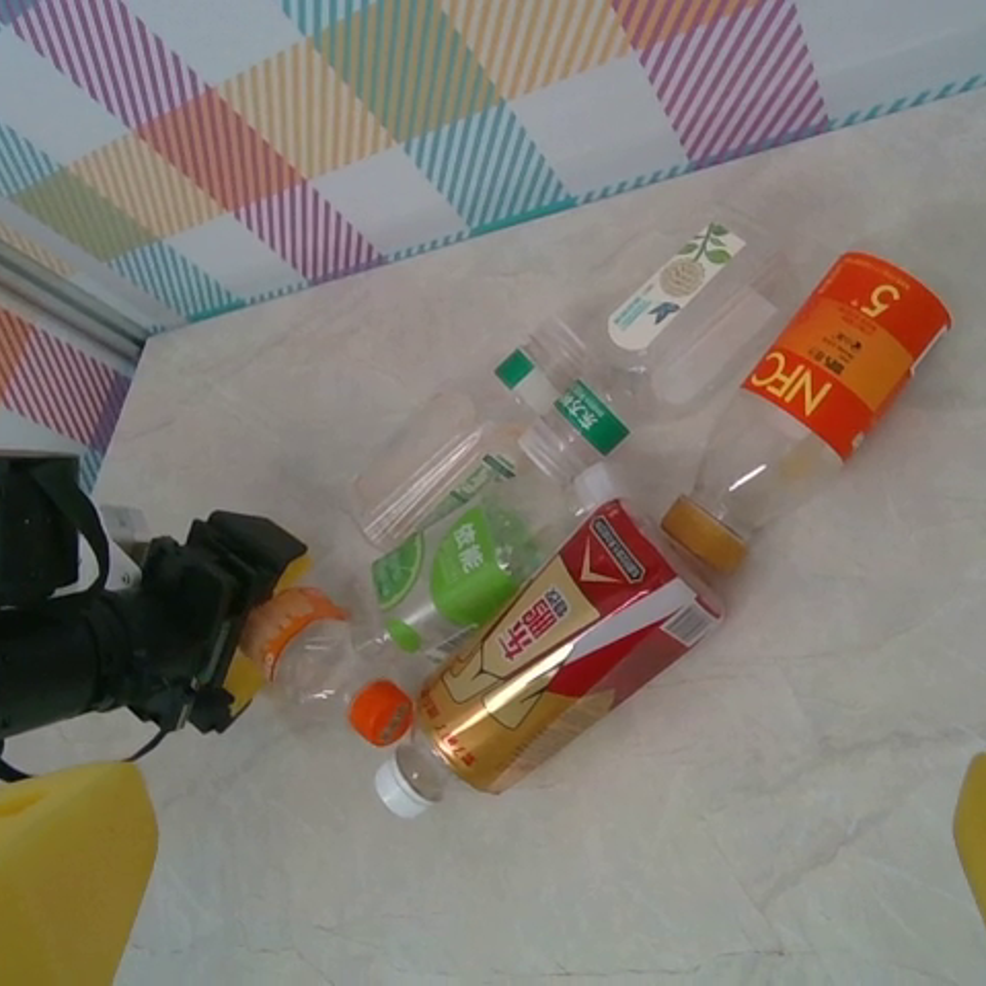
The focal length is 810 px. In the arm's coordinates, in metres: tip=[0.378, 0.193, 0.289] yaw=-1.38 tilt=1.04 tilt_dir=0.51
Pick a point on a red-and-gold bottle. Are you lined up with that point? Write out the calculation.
Red-and-gold bottle: at (557, 658)
Going straight down, the gripper lands at: (898, 892)
Error right in the picture ≈ -0.110 m
Error up in the picture ≈ 0.091 m
Picture right, in the arm's axes = (cos(yaw), sin(yaw)) = (cos(-1.38), sin(-1.38)) = (0.190, -0.982)
Picture up, in the arm's axes = (-sin(yaw), cos(yaw)) = (0.982, 0.190)
Move = error right · picture right + error up · picture up = -0.110 · (0.190, -0.982) + 0.091 · (0.982, 0.190) = (0.068, 0.125) m
Target = tip + move = (0.378, 0.193) + (0.068, 0.125) = (0.446, 0.318) m
Length of the move = √(0.068² + 0.125²) = 0.142 m
Lined up (within 0.02 m)? 0.142 ≥ 0.02, so no
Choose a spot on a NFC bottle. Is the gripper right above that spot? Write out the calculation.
NFC bottle: at (824, 391)
Going straight down, the gripper lands at: (898, 892)
Error right in the picture ≈ 0.017 m, after correcting for the viewing angle (in raw pixels, the point is left of the landing spot)
Error up in the picture ≈ 0.188 m
Picture right, in the arm's axes = (cos(yaw), sin(yaw)) = (cos(-1.38), sin(-1.38)) = (0.190, -0.982)
Picture up, in the arm's axes = (-sin(yaw), cos(yaw)) = (0.982, 0.190)
Move = error right · picture right + error up · picture up = 0.017 · (0.190, -0.982) + 0.188 · (0.982, 0.190) = (0.188, 0.019) m
Target = tip + move = (0.378, 0.193) + (0.188, 0.019) = (0.566, 0.212) m
Length of the move = √(0.188² + 0.019²) = 0.189 m
Lined up (within 0.02 m)? 0.189 ≥ 0.02, so no
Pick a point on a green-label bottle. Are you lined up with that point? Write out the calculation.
Green-label bottle: at (457, 572)
Going straight down, the gripper lands at: (898, 892)
Error right in the picture ≈ -0.168 m
Error up in the picture ≈ 0.147 m
Picture right, in the arm's axes = (cos(yaw), sin(yaw)) = (cos(-1.38), sin(-1.38)) = (0.190, -0.982)
Picture up, in the arm's axes = (-sin(yaw), cos(yaw)) = (0.982, 0.190)
Move = error right · picture right + error up · picture up = -0.168 · (0.190, -0.982) + 0.147 · (0.982, 0.190) = (0.112, 0.193) m
Target = tip + move = (0.378, 0.193) + (0.112, 0.193) = (0.490, 0.386) m
Length of the move = √(0.112² + 0.193²) = 0.223 m
Lined up (within 0.02 m)? 0.223 ≥ 0.02, so no
